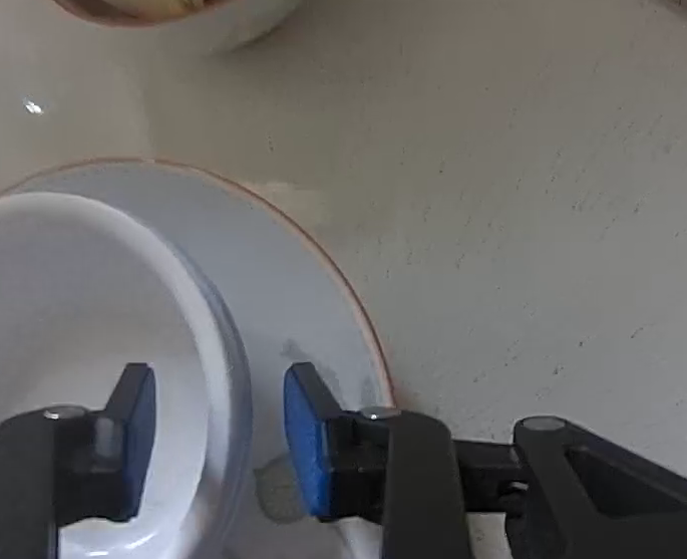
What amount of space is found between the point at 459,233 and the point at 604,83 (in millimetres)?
80

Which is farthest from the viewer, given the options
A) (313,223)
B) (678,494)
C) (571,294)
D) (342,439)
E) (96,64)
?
(96,64)

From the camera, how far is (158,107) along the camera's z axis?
29.0 centimetres

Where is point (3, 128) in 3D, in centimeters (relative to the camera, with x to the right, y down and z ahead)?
(-15.2, -6.7, 30.3)

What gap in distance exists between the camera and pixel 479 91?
26.6 centimetres

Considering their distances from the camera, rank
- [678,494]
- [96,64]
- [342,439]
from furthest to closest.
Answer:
[96,64] → [342,439] → [678,494]

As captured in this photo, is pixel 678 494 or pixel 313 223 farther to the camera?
pixel 313 223

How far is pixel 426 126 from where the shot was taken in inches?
10.48

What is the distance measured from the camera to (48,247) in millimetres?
168

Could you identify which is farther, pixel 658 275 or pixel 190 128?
pixel 190 128

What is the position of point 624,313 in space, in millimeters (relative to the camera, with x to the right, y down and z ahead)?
(94, 13, 236)

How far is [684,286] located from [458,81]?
111 millimetres

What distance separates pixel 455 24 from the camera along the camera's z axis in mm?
275

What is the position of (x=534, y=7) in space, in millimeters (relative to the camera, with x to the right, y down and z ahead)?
(78, -104, 271)

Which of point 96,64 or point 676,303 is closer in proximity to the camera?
point 676,303

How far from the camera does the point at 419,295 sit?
25.0 cm

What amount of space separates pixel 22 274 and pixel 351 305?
0.282 feet

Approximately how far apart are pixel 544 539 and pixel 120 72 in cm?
27.7

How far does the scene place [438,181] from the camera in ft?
0.853

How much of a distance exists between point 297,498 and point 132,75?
18.9cm

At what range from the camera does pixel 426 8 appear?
28.0cm

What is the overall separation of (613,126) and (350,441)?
193 millimetres

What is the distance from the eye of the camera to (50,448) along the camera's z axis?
8.1 cm
